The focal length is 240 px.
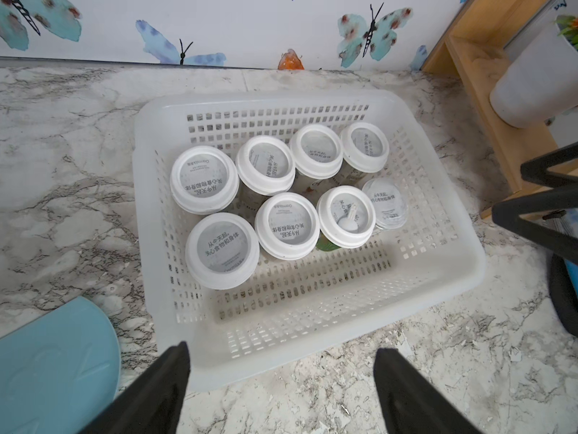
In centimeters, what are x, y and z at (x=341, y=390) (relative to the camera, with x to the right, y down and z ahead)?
(6.4, 19.6, 29.3)

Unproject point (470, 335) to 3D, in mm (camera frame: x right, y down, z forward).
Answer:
(269, 164, 367)

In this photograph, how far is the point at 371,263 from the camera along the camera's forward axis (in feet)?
1.189

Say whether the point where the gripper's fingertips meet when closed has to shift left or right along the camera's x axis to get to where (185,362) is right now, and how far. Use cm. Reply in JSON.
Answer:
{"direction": "left", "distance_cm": 3.7}

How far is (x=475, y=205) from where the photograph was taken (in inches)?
18.69

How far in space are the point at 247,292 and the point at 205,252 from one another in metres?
0.098

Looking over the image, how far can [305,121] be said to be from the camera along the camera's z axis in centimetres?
33.3

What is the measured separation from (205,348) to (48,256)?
213 mm

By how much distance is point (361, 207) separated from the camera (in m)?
0.286

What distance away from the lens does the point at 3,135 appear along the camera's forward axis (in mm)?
297

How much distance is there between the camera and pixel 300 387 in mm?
282

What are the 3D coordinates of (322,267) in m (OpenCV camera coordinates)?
(0.047, 0.067, 0.344)

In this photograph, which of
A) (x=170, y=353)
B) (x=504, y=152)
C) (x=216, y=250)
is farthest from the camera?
(x=504, y=152)

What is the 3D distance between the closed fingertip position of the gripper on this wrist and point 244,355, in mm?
115

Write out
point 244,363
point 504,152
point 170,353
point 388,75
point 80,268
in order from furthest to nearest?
point 388,75
point 504,152
point 80,268
point 244,363
point 170,353

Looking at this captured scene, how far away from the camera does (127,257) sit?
282mm

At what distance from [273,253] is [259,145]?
11.7 centimetres

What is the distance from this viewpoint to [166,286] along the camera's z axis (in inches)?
7.73

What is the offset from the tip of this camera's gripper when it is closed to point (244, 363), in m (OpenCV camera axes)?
(-0.032, 0.054, 0.090)

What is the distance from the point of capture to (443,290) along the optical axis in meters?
0.258

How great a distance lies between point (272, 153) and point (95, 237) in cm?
23.1

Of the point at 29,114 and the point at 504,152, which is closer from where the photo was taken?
the point at 29,114

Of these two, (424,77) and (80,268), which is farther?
(424,77)

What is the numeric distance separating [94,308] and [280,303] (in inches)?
8.03

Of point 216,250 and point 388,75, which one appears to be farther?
point 388,75

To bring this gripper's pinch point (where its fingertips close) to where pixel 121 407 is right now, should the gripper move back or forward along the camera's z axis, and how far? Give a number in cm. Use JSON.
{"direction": "back", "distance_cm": 3.3}

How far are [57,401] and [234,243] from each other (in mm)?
219
